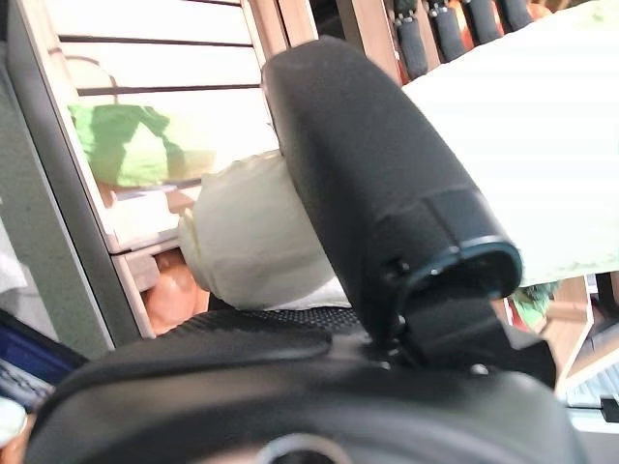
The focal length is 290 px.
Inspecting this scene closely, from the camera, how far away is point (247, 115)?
0.542 metres

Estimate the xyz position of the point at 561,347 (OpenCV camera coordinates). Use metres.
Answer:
(0.487, 0.231, 0.556)

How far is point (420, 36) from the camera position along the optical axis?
40.0 cm

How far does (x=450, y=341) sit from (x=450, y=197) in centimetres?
2.8

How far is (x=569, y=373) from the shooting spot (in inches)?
21.19

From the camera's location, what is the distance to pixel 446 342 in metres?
0.056

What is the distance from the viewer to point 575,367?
0.546 m

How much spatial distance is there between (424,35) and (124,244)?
0.459 meters

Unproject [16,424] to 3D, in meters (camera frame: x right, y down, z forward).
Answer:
(-0.421, 0.290, 0.415)

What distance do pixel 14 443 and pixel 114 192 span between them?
0.397 meters

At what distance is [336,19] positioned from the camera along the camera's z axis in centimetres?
48.3

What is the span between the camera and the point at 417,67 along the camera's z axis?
0.408 metres

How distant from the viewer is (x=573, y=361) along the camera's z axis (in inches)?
20.91
